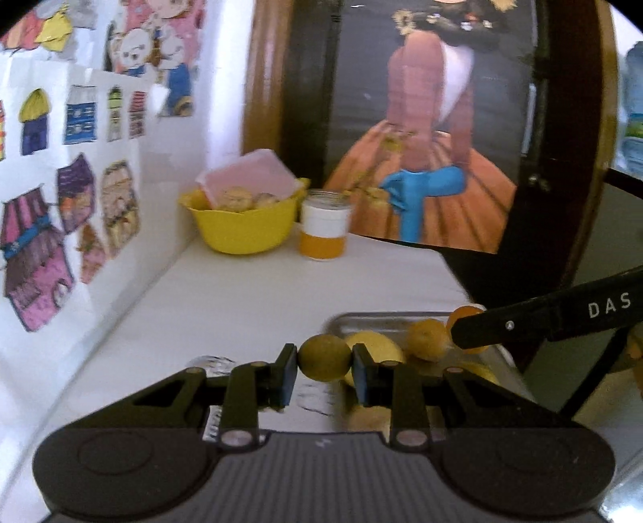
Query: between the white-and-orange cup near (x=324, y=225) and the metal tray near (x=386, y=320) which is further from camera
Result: white-and-orange cup
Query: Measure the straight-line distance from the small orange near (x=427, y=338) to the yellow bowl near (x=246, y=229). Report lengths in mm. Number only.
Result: 294
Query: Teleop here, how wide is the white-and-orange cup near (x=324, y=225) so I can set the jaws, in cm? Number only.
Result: 8.1
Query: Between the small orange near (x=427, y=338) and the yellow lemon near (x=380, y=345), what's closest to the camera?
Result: yellow lemon
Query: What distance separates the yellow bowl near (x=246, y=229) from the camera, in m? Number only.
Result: 0.428
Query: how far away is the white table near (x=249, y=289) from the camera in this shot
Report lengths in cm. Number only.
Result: 40.4
